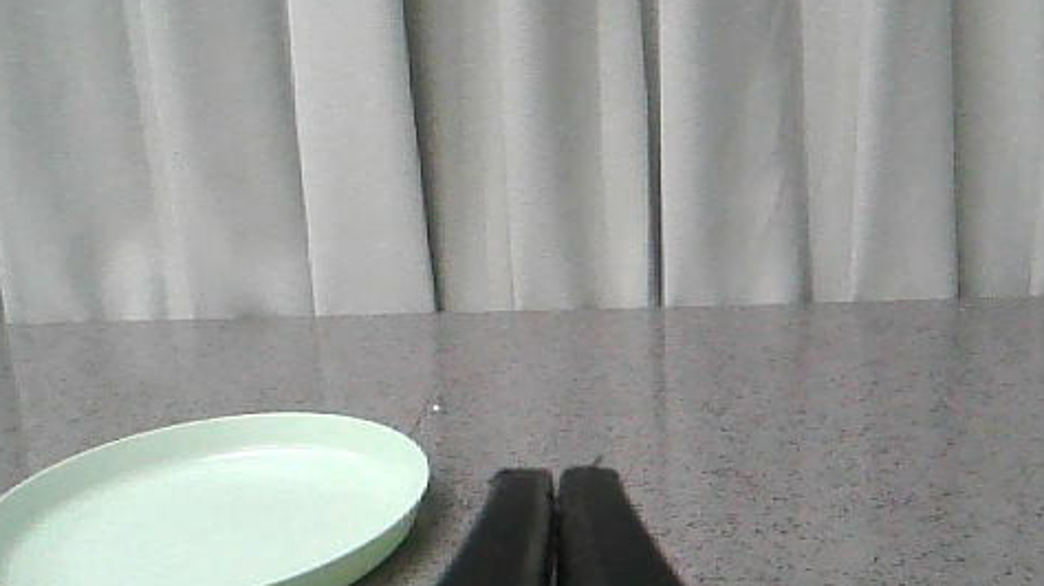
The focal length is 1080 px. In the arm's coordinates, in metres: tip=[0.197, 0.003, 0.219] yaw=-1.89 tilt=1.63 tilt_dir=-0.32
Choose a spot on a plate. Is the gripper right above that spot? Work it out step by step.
Plate: at (201, 523)
Where the gripper would land: below the image
Offset right in the image ~ -0.149 m
Offset up in the image ~ 0.298 m
Image right, in the arm's axes = (cos(yaw), sin(yaw)) = (cos(-1.89), sin(-1.89)) = (-0.314, -0.949)
Image up, in the arm's axes = (-sin(yaw), cos(yaw)) = (0.949, -0.314)
Move = offset right * image right + offset up * image up = -0.149 * (-0.314, -0.949) + 0.298 * (0.949, -0.314) = (0.330, 0.048) m
Target = tip + move = (0.197, 0.003) + (0.330, 0.048) = (0.527, 0.051) m
Length of the move = sqrt(0.330**2 + 0.048**2) = 0.333 m
Lined up (within 0.02 m)? 0.333 >= 0.02, so no
